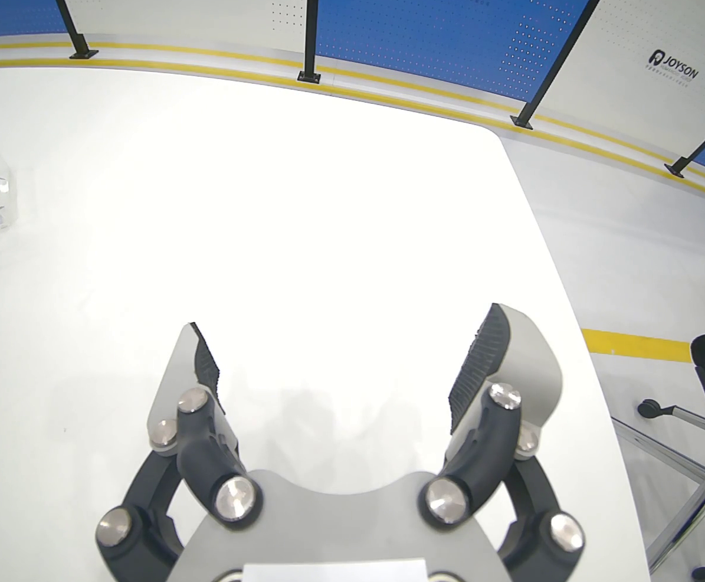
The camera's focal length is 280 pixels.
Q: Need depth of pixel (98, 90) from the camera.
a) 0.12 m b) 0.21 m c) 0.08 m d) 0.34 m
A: d
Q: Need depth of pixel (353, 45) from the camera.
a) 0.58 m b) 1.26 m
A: b
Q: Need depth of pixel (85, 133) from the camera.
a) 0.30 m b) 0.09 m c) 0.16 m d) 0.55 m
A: a
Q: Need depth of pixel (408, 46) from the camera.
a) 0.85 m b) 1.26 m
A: b
